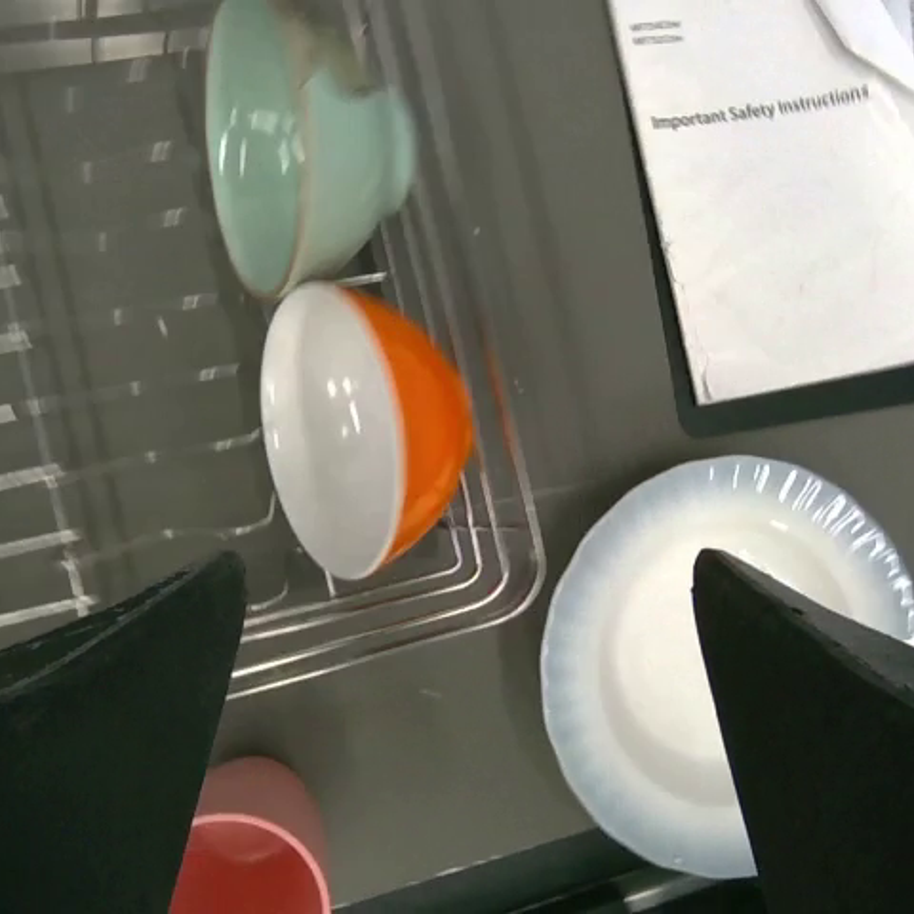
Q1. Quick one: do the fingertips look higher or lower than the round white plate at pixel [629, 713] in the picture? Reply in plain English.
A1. The fingertips are higher in the picture.

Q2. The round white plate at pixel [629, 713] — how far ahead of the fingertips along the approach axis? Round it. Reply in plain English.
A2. Looking down the gripper's axis, the fingertips are behind the round white plate at pixel [629, 713] by 7 centimeters.

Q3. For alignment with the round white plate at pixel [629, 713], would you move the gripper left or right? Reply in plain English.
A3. With respect to the fingers, the round white plate at pixel [629, 713] is located on the right.

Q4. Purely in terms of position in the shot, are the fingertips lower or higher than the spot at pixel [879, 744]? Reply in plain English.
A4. In the shot, the fingertips appear higher than the spot at pixel [879, 744].

